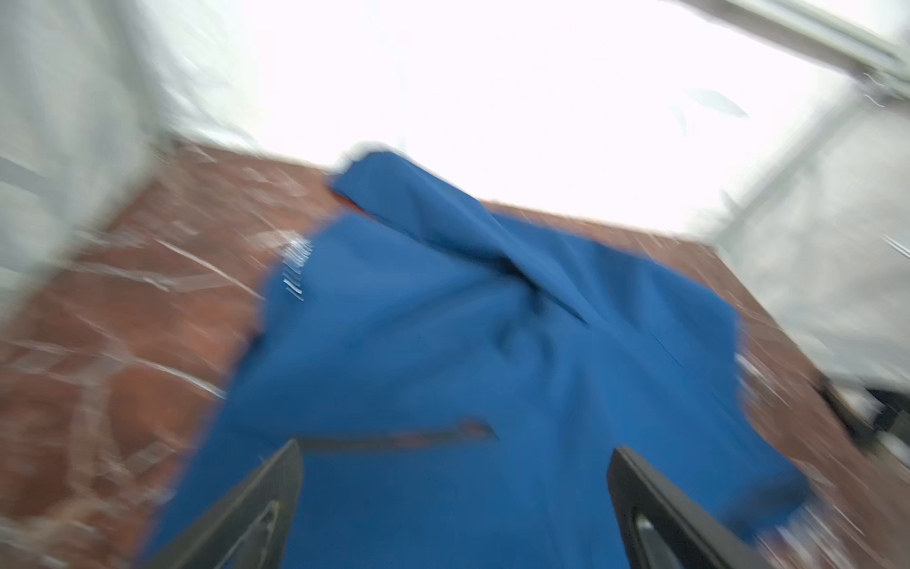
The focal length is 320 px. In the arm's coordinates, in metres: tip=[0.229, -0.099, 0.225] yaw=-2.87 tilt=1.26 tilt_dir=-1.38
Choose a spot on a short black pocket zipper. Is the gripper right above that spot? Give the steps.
Short black pocket zipper: at (394, 439)
Where the gripper would land: (376, 564)
Gap right in the image ≈ 0.001 m
Gap up in the image ≈ 0.080 m
Image right, in the arm's axes = (cos(yaw), sin(yaw)) = (cos(-2.87), sin(-2.87)) = (-0.963, -0.268)
Image up, in the arm's axes = (-sin(yaw), cos(yaw)) = (0.268, -0.963)
Move = gap right × image right + gap up × image up = 0.001 × (-0.963, -0.268) + 0.080 × (0.268, -0.963) = (0.020, -0.077) m
New position = tip + move = (0.229, -0.099) + (0.020, -0.077) = (0.249, -0.176) m
Distance to move = √(0.020² + (-0.077)²) = 0.080 m
Lined up (within 0.02 m)? 0.080 ≥ 0.02, so no
